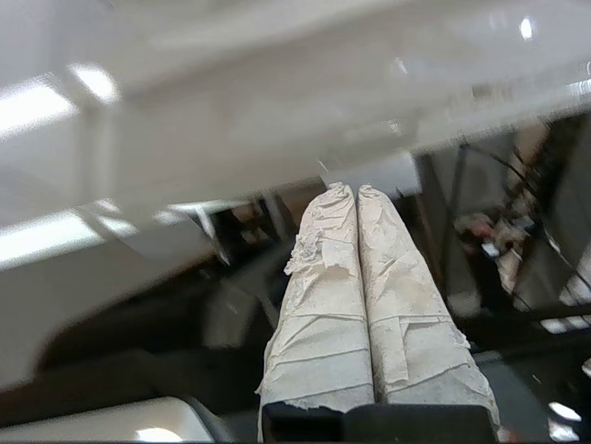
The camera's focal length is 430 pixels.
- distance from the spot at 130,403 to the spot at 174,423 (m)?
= 0.039
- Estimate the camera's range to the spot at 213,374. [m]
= 0.247
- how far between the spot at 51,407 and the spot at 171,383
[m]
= 0.078
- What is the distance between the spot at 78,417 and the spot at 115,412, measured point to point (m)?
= 0.026
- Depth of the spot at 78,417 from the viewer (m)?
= 0.246
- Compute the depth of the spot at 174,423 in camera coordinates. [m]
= 0.224
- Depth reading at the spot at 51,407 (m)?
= 0.261
